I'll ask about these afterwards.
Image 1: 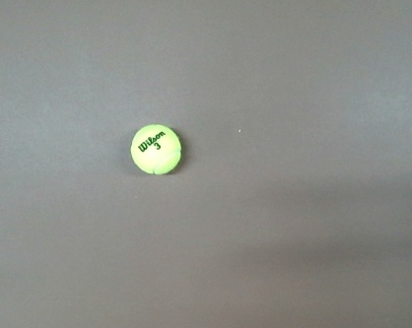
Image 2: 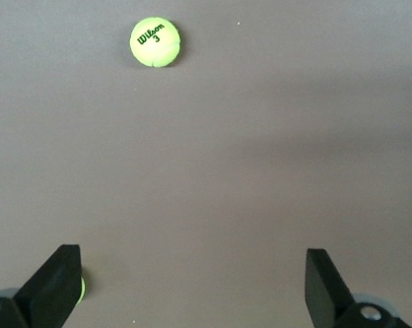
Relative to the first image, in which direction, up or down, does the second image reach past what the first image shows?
Down.
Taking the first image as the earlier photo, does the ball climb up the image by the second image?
Yes.
